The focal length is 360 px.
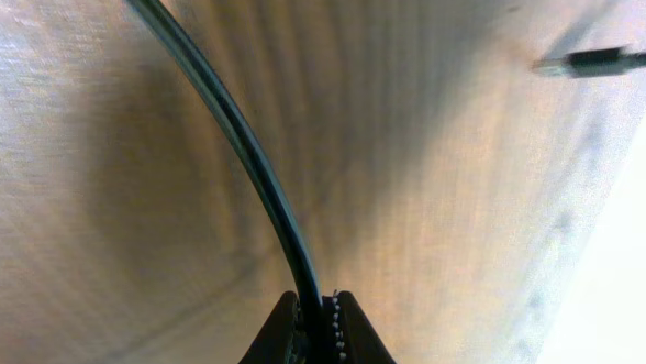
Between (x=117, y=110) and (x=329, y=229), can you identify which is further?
(x=329, y=229)

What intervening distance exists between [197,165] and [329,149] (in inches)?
1.84

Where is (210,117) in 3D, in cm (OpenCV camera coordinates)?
(-3.2, -1.8, 9.9)

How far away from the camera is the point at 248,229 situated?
0.411 ft

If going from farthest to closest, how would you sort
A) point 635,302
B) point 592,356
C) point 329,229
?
1. point 592,356
2. point 635,302
3. point 329,229

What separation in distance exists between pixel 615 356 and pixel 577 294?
0.282 ft

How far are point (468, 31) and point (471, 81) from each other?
0.023m

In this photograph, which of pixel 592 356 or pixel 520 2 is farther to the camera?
pixel 592 356

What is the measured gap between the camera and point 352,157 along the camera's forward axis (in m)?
0.137

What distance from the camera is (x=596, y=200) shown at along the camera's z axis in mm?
336

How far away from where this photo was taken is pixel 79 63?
0.255 ft

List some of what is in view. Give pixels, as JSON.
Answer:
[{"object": "black cable", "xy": [244, 146]}]

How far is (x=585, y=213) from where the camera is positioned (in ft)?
1.098

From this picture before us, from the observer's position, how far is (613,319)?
1.353 ft

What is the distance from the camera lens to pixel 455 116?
160 millimetres

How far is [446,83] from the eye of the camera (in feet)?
0.482

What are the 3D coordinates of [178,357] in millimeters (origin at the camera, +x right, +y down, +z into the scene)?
(-56, 68, 135)

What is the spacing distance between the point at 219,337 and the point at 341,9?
12.8 centimetres
